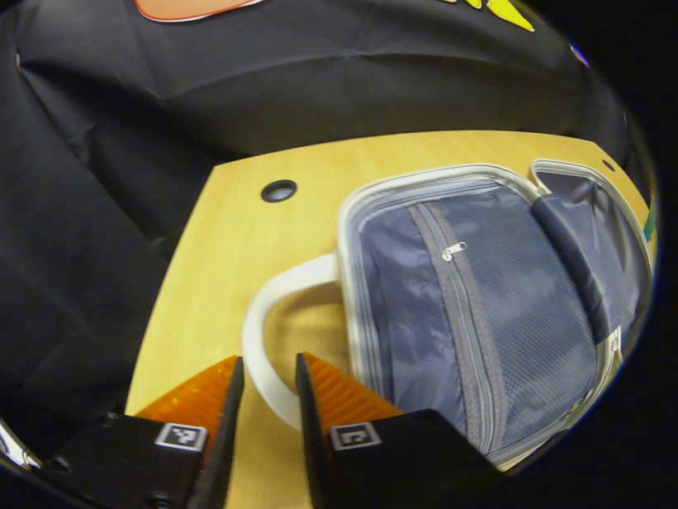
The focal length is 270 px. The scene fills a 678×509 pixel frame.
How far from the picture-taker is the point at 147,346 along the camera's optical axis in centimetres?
17.1

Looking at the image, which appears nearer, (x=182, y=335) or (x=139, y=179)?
(x=182, y=335)

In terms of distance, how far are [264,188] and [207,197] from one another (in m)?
0.09

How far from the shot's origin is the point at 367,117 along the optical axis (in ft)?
1.25

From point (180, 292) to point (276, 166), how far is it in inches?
10.41

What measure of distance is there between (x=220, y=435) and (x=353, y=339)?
95 mm

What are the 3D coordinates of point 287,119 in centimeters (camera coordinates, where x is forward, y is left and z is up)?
(36.5, 7.1, 24.7)

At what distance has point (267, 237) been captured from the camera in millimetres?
264

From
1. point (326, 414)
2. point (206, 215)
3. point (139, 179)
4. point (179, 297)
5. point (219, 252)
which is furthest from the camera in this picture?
point (139, 179)

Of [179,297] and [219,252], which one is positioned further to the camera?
[219,252]

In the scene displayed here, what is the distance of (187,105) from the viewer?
30.4cm

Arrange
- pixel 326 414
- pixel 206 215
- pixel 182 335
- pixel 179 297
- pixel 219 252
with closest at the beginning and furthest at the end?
pixel 326 414
pixel 182 335
pixel 179 297
pixel 219 252
pixel 206 215

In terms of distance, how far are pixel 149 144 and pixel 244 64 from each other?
23.8cm

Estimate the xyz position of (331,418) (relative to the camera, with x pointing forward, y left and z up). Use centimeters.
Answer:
(8.1, -0.2, -7.0)

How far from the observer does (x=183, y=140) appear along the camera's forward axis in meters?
0.36

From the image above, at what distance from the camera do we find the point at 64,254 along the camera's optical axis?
0.865 ft

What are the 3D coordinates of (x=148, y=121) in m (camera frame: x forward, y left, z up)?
(0.302, 0.308, 0.265)

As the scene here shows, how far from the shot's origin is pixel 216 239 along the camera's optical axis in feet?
0.89

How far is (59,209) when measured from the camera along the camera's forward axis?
0.24 metres

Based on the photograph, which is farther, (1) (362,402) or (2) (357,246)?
(2) (357,246)

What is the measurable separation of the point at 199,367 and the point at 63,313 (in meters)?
0.41

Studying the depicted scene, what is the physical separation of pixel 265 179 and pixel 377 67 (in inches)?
10.86

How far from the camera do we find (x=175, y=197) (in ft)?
1.45
